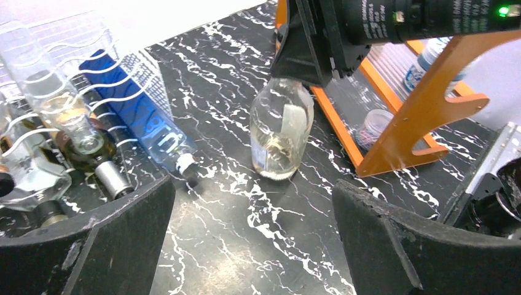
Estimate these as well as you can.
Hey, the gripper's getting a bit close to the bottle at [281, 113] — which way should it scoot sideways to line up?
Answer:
right
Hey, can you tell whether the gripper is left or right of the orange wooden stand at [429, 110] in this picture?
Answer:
left
